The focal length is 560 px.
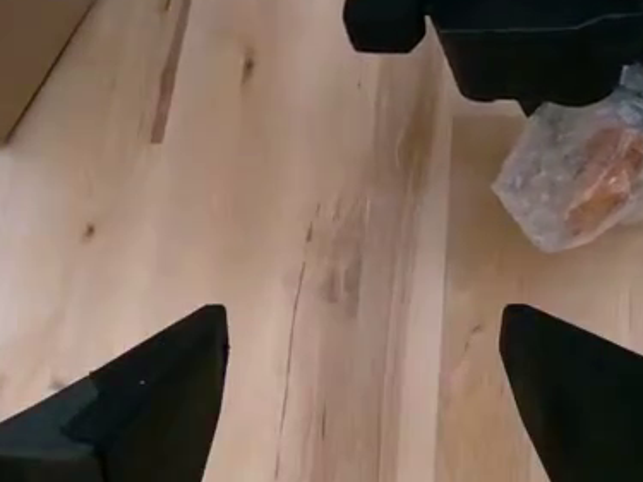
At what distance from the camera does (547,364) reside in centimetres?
8.9

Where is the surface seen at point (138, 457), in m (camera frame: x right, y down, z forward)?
(-0.022, 0.026, 0.067)

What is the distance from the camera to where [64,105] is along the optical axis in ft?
1.258

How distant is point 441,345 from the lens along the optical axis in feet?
0.943

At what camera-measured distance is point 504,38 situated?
0.535ft

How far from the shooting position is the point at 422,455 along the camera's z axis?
275mm

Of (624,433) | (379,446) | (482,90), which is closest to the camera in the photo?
(624,433)

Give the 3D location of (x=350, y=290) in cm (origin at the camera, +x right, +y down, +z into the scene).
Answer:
(1.6, 2.7, 30.5)

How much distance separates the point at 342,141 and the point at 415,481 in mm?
190

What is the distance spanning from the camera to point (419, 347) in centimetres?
29.0

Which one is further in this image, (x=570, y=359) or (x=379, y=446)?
(x=379, y=446)

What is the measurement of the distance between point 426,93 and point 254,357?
182mm

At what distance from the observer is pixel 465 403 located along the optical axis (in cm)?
27.7

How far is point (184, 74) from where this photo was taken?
370 mm

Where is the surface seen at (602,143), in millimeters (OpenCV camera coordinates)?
(101, -35, 198)

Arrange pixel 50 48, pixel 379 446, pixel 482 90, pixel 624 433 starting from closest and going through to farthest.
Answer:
pixel 624 433 < pixel 482 90 < pixel 379 446 < pixel 50 48

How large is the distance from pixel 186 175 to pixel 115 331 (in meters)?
0.103

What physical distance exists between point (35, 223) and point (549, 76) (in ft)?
1.060

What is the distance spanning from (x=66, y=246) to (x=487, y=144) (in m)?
0.266

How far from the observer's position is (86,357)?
0.327 m

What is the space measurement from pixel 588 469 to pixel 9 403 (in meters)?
0.342

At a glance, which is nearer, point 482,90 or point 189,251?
point 482,90
